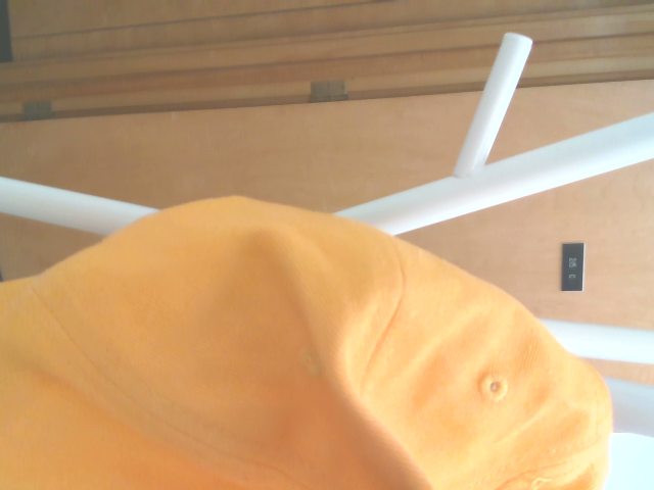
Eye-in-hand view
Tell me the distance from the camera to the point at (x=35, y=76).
Approximately 141 centimeters.

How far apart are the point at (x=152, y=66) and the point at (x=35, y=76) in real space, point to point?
Approximately 28 centimeters.

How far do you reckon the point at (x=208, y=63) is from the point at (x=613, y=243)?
Approximately 93 centimeters.

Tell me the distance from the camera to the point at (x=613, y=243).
Approximately 129 centimeters.

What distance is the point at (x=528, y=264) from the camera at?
Approximately 134 centimeters.

